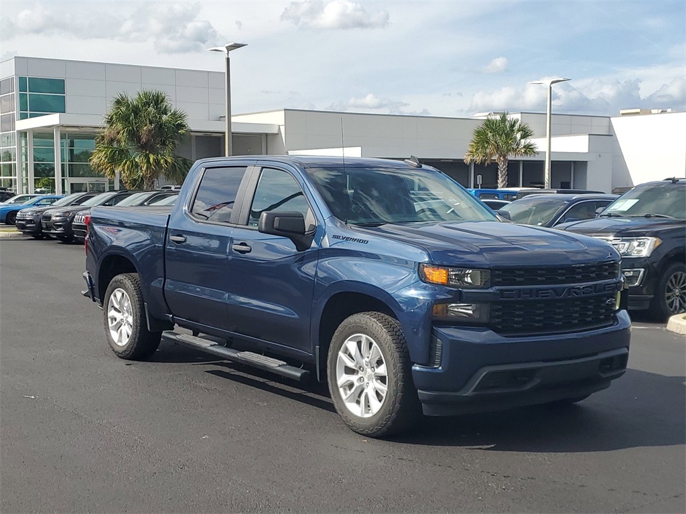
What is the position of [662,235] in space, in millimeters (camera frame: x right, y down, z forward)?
(4048, -276, 10602)

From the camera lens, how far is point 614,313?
5.83 metres

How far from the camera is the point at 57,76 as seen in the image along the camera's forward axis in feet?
180

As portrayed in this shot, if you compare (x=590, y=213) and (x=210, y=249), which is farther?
(x=590, y=213)

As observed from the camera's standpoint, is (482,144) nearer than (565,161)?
Yes

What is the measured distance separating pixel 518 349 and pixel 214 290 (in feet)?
8.96

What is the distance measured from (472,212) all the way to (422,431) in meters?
1.94

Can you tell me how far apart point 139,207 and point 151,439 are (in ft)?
10.7

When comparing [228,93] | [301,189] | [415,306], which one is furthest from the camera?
[228,93]

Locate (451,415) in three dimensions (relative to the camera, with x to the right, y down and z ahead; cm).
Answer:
(70, 101, 536)

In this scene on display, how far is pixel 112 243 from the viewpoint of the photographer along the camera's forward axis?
8.09 m

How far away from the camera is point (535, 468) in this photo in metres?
5.08

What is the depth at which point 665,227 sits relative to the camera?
1081 centimetres

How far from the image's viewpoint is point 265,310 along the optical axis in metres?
6.37

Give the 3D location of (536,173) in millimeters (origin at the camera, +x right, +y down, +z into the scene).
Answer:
(13776, -5972, 59500)

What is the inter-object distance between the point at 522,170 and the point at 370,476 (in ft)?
183

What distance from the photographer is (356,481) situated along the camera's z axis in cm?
482

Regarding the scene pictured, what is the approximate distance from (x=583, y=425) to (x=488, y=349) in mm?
1377

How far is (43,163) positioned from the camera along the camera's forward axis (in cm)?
5206

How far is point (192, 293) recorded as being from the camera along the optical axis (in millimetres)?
7102

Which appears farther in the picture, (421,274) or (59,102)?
(59,102)

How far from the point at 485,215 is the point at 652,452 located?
2.32m

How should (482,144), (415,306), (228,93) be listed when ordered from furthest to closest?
(482,144) → (228,93) → (415,306)
